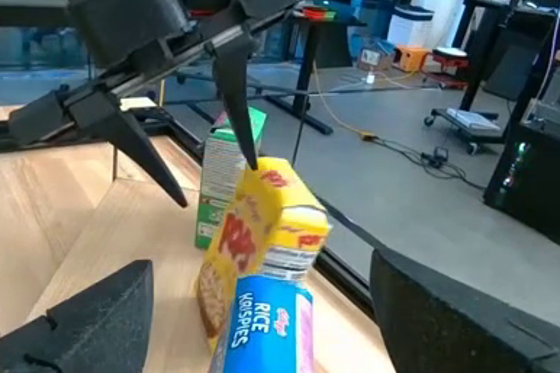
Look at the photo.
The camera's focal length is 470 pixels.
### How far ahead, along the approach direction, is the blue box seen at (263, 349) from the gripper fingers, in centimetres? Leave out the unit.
5.5

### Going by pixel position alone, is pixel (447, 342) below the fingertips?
yes

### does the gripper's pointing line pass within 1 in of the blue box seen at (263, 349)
no

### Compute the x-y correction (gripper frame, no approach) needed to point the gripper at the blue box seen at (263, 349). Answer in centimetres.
0.6 to the right, 6.8 down

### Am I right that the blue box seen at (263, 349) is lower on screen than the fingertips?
yes

